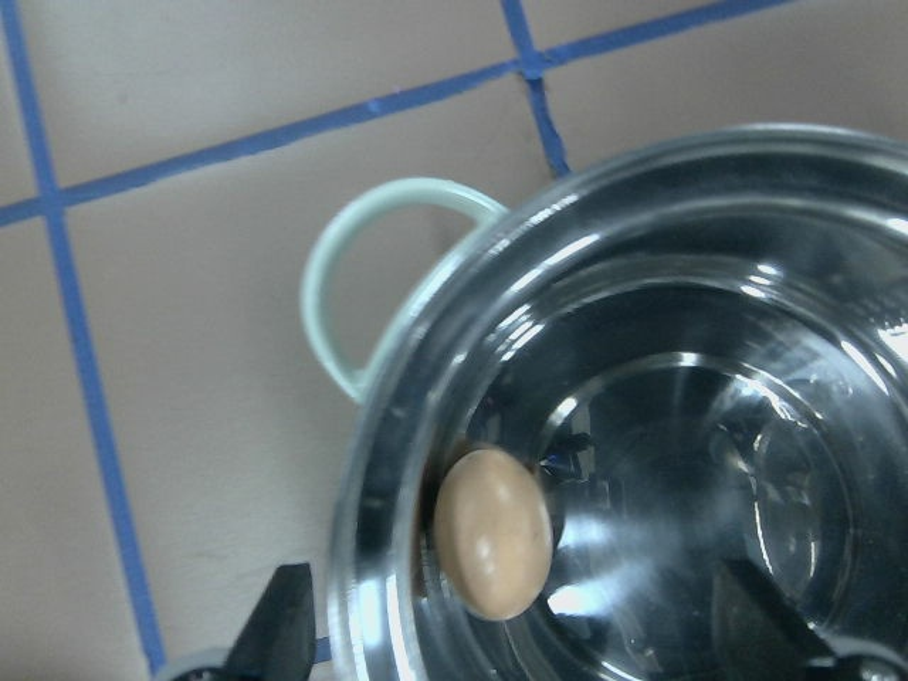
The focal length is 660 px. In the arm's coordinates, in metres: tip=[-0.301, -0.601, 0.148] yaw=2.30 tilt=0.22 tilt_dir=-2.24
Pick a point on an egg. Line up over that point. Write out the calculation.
Egg: pixel (490, 524)
Spot straight below the gripper: (501, 529)
Error right in the image ≈ -0.004 m
Error up in the image ≈ 0.001 m
Image right, in the arm's axes = (cos(yaw), sin(yaw)) = (cos(2.30), sin(2.30)) = (-0.666, 0.746)
Image up, in the arm's axes = (-sin(yaw), cos(yaw)) = (-0.746, -0.666)
Move = error right · image right + error up · image up = -0.004 · (-0.666, 0.746) + 0.001 · (-0.746, -0.666) = (0.002, -0.004) m
Goal = tip + move = (-0.301, -0.601) + (0.002, -0.004) = (-0.299, -0.605) m
Length of the move = √(0.002² + (-0.004)²) = 0.004 m
Lined up before moving (within 0.02 m)? 0.004 < 0.02, so yes
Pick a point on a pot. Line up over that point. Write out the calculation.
Pot: pixel (676, 332)
Spot straight below the gripper: (501, 529)
Error right in the image ≈ 0.073 m
Error up in the image ≈ 0.073 m
Image right, in the arm's axes = (cos(yaw), sin(yaw)) = (cos(2.30), sin(2.30)) = (-0.666, 0.746)
Image up, in the arm's axes = (-sin(yaw), cos(yaw)) = (-0.746, -0.666)
Move = error right · image right + error up · image up = 0.073 · (-0.666, 0.746) + 0.073 · (-0.746, -0.666) = (-0.103, 0.006) m
Goal = tip + move = (-0.301, -0.601) + (-0.103, 0.006) = (-0.404, -0.595) m
Length of the move = √((-0.103)² + 0.006²) = 0.103 m
Lined up before moving (within 0.02 m)? 0.103 ≥ 0.02, so no
